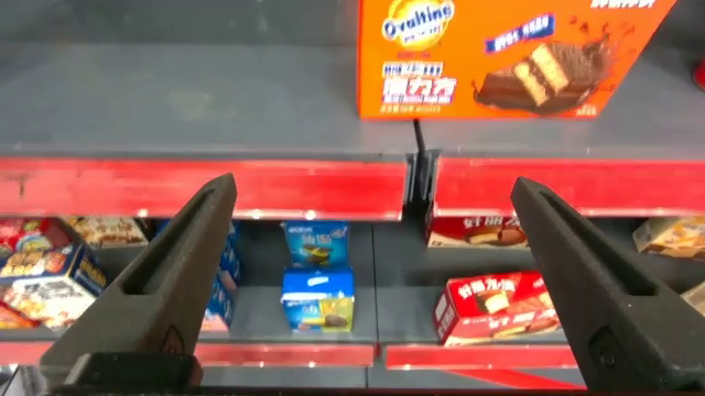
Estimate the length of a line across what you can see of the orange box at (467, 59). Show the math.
Real size ≈ 17.5 cm
Opposite edges: (358, 59), (636, 59)
Size in pixels = 636 − 358 = 278 px
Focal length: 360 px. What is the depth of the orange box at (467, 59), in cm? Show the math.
Depth = focal length × real size ÷ size in pixels = 360 × 17.5 ÷ 278 = 22.7 cm
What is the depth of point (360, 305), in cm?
61.7
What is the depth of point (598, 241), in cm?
9.0
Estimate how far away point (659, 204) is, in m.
0.250
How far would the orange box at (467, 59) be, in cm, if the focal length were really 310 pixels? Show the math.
Depth = focal length × real size ÷ size in pixels = 310 × 17.5 ÷ 278 = 19.5 cm
